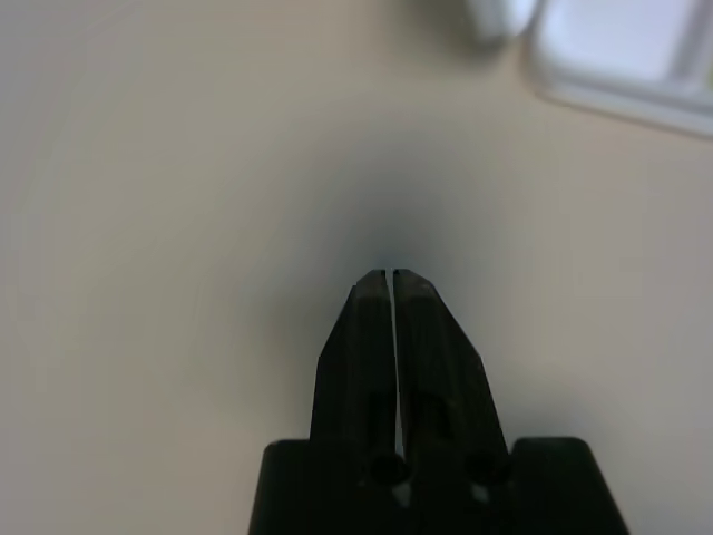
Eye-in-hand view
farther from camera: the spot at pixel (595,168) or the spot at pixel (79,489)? the spot at pixel (79,489)
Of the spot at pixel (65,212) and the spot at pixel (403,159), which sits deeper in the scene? the spot at pixel (65,212)
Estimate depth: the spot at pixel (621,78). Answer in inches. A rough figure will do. approximately 5 inches
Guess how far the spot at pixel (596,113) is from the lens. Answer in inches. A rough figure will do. approximately 5 inches
